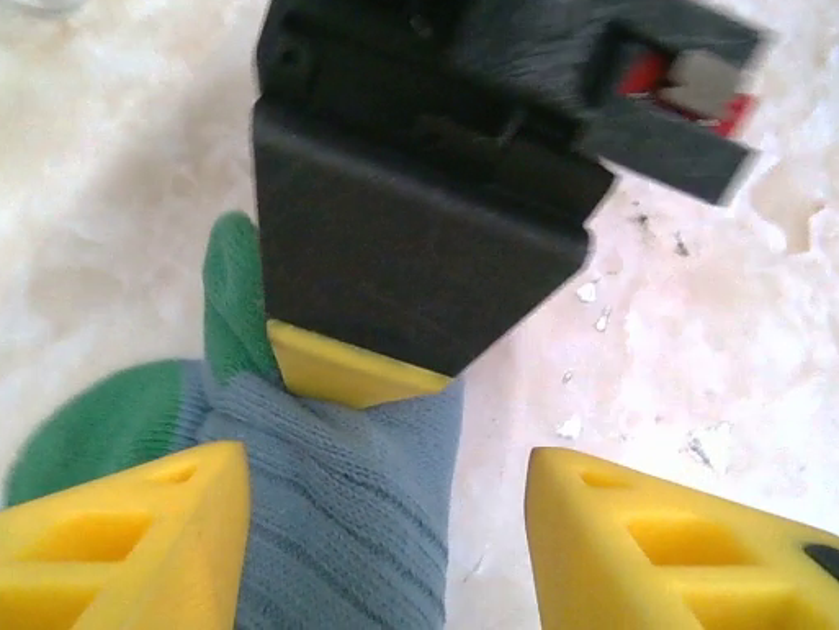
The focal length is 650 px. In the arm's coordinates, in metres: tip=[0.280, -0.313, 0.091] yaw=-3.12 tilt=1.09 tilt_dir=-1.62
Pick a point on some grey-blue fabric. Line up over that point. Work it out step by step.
Grey-blue fabric: pixel (344, 501)
Spot straight below the gripper: (362, 533)
Gap right in the image ≈ -0.004 m
Gap up in the image ≈ 0.005 m
Image right, in the arm's axes = (cos(yaw), sin(yaw)) = (cos(-3.12), sin(-3.12)) = (-1.000, -0.022)
Image up, in the arm's axes = (-sin(yaw), cos(yaw)) = (0.022, -1.000)
Move = gap right × image right + gap up × image up = -0.004 × (-1.000, -0.022) + 0.005 × (0.022, -1.000) = (0.004, -0.005) m
New position = tip + move = (0.280, -0.313) + (0.004, -0.005) = (0.284, -0.318) m
Length of the move = √(0.004² + (-0.005)²) = 0.006 m
Already lined up (within 0.02 m)? 0.006 < 0.02, so yes
